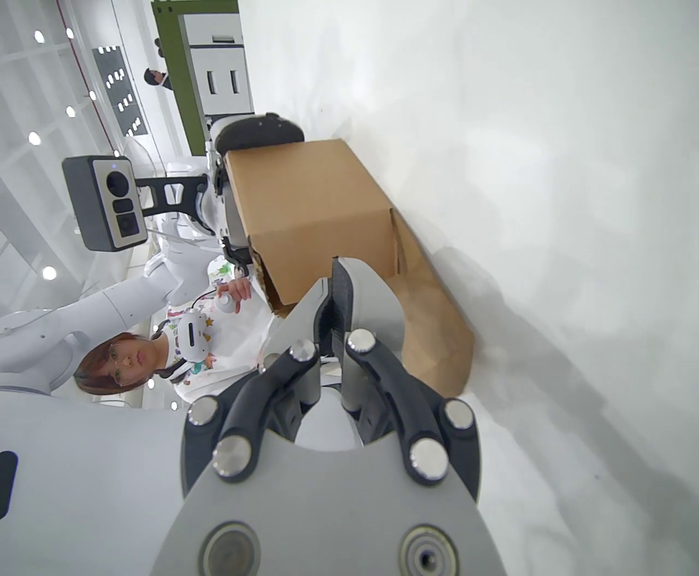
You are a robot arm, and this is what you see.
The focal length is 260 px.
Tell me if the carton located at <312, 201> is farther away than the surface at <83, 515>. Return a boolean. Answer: False
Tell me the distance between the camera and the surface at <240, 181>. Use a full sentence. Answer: From the viewpoint of this photo, the surface at <240, 181> is 5.8 inches away.
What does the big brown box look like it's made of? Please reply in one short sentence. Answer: It looks like it's made of cardboard.
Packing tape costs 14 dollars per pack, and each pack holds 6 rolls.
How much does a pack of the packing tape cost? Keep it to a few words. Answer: 14 dollars per pack
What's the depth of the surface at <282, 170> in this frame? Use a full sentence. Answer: The surface at <282, 170> sits 6.2 inches from the camera.
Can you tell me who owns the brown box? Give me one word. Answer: Unknown
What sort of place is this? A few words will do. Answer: A bright, white indoor space
